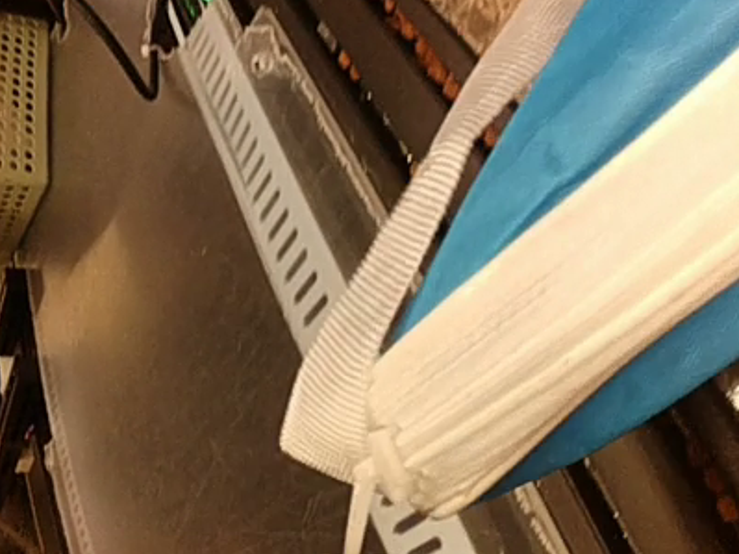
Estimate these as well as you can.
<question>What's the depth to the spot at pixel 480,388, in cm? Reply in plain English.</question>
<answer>From the lens, the spot at pixel 480,388 is about 8.2 cm away.</answer>
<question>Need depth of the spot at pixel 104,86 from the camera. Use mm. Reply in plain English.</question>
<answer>Looking through the camera, the spot at pixel 104,86 is about 451 mm away.</answer>
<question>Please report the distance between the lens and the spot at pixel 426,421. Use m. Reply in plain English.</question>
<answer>The spot at pixel 426,421 sits 0.086 m from the camera.</answer>
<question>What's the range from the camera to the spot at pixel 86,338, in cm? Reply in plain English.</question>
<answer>From the lens, the spot at pixel 86,338 is about 45.0 cm away.</answer>
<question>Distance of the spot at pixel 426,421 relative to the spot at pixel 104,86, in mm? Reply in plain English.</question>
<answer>Taking depth into account, the spot at pixel 104,86 and the spot at pixel 426,421 are 455 mm apart.</answer>
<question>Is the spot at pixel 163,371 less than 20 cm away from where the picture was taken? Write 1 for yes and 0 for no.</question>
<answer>0</answer>
